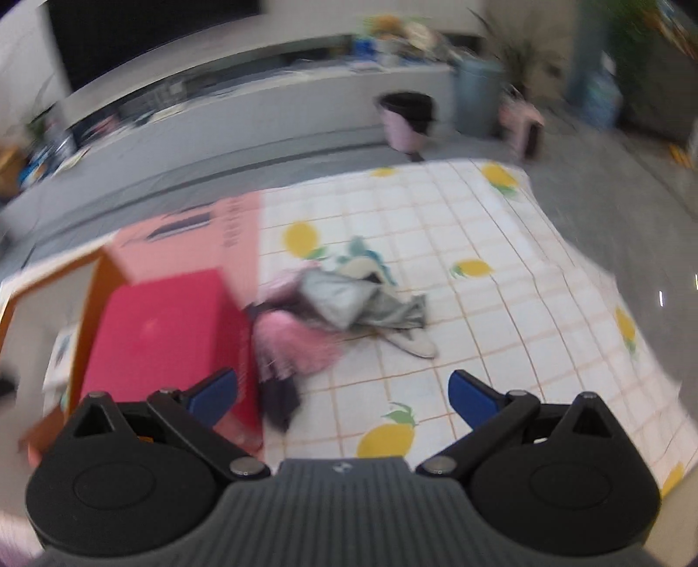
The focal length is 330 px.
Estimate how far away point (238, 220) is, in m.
0.459
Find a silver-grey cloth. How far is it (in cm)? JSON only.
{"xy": [345, 302], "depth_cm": 29.6}
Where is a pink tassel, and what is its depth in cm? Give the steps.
Position in the image: (299, 349)
Endpoints: (253, 330), (329, 366)
Size in the image = sqrt((329 - 253)^2 + (366 - 330)^2) = 84 px
Actual size: about 7.8 cm
Depth = focal length * actual size / size in the image = 330 * 7.8 / 84 = 30.6 cm
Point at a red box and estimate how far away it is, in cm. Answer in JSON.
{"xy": [165, 333], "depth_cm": 21.1}
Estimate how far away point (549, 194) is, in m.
1.099
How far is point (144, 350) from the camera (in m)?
0.203
